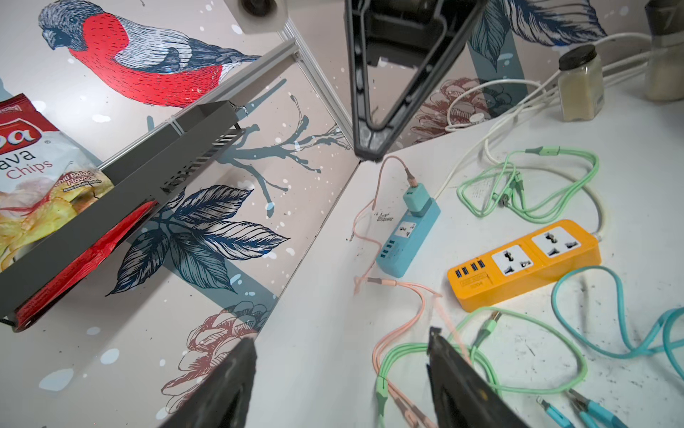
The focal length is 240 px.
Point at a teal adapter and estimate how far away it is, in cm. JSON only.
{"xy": [400, 248], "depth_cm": 42.4}
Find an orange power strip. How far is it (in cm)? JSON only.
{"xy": [530, 262], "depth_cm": 28.5}
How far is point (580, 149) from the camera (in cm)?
38.5
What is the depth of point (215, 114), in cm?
42.4
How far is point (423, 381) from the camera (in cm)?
29.5
